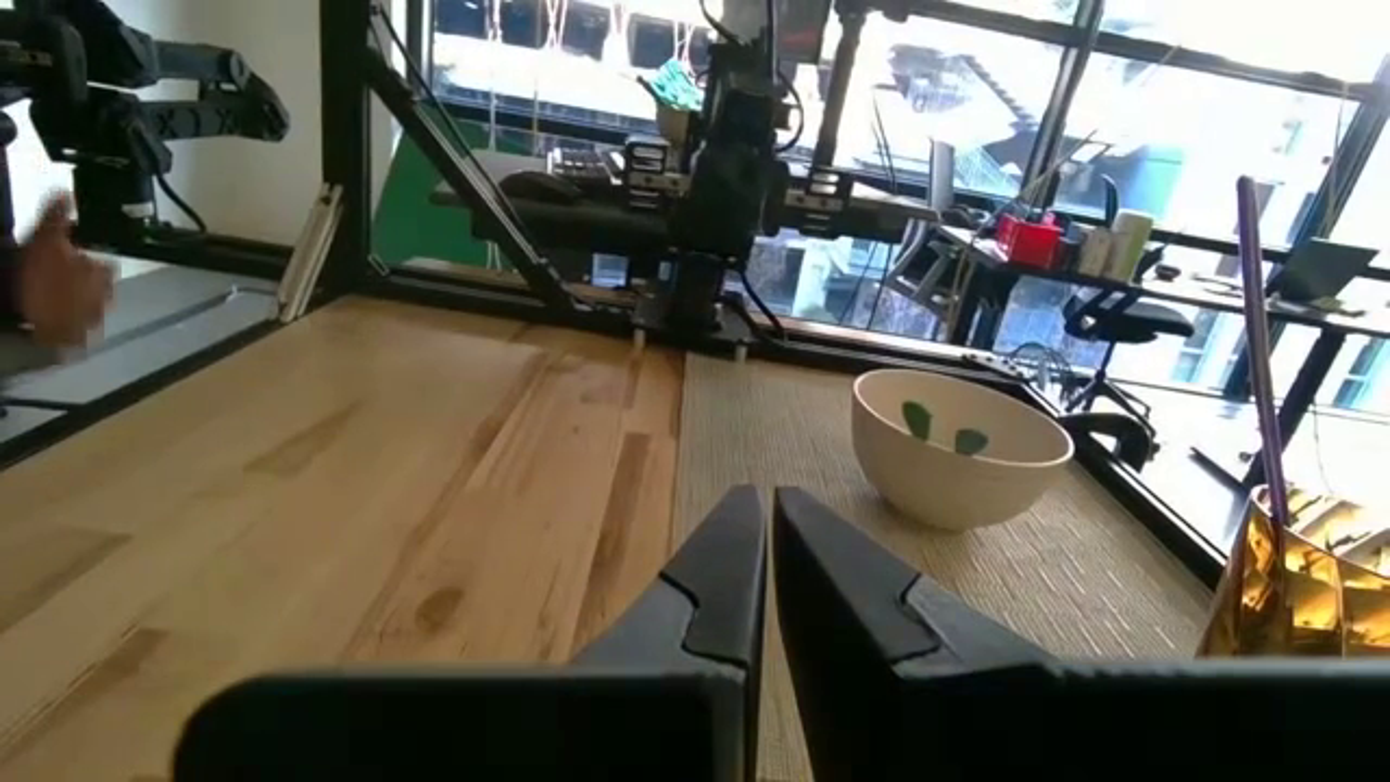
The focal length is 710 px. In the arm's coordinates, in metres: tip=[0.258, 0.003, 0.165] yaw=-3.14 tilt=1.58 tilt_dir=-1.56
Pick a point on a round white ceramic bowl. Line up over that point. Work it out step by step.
Round white ceramic bowl: at (963, 492)
Where the gripper would land: below the picture
Offset right in the picture: about 0.169 m
Offset up in the picture: about 0.295 m
Picture right, in the arm's axes = (cos(yaw), sin(yaw)) = (cos(-3.14), sin(-3.14)) = (-1.000, -0.002)
Picture up, in the arm's axes = (-sin(yaw), cos(yaw)) = (0.002, -1.000)
Move = offset right * picture right + offset up * picture up = 0.169 * (-1.000, -0.002) + 0.295 * (0.002, -1.000) = (-0.168, -0.295) m
New position = tip + move = (0.258, 0.003) + (-0.168, -0.295) = (0.090, -0.292) m
Length of the move = sqrt((-0.168)^2 + (-0.295)^2) = 0.339 m
Lined up to begin with (within 0.02 m)? 0.339 >= 0.02, so no
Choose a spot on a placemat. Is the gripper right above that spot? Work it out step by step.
Placemat: at (1065, 572)
Where the gripper would land: below the picture
Offset right in the picture: about 0.255 m
Offset up in the picture: about 0.301 m
Picture right, in the arm's axes = (cos(yaw), sin(yaw)) = (cos(-3.14), sin(-3.14)) = (-1.000, -0.002)
Picture up, in the arm's axes = (-sin(yaw), cos(yaw)) = (0.002, -1.000)
Move = offset right * picture right + offset up * picture up = 0.255 * (-1.000, -0.002) + 0.301 * (0.002, -1.000) = (-0.254, -0.302) m
New position = tip + move = (0.258, 0.003) + (-0.254, -0.302) = (0.004, -0.299) m
Length of the move = sqrt((-0.254)^2 + (-0.302)^2) = 0.395 m
Lined up (within 0.02 m)? 0.395 >= 0.02, so no
